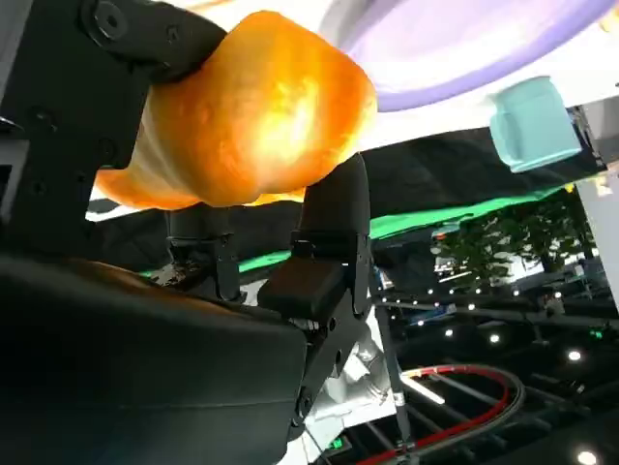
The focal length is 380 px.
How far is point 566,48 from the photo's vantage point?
372 millimetres

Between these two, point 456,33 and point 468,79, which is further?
point 468,79

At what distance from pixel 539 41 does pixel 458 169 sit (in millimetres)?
711

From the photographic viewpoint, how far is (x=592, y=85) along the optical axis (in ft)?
1.75

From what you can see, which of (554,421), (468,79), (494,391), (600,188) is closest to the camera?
(468,79)

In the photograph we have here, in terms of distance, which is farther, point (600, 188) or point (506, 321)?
point (506, 321)

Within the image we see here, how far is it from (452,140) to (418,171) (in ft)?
0.42

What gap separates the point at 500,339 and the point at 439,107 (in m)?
5.74

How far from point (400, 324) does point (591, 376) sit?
2.30 m

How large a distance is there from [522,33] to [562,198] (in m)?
4.23

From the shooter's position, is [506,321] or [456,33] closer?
[456,33]

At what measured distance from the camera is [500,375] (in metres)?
4.53

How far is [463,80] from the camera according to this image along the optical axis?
1.117 feet

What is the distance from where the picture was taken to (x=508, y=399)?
4174 mm

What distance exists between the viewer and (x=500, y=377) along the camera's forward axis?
453.0 centimetres

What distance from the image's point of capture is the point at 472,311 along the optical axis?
5.53 metres

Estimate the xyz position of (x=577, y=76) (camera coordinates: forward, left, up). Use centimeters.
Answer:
(47.0, -33.5, 20.0)

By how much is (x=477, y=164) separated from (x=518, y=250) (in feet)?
12.72

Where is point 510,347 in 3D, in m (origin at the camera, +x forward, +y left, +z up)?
(5.279, -2.807, -1.568)

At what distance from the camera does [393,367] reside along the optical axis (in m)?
0.85

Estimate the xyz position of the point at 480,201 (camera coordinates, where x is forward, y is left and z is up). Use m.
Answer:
(0.978, -0.440, 0.087)

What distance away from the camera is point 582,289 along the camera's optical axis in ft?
16.27

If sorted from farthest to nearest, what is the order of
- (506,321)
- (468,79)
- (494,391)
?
(506,321) → (494,391) → (468,79)
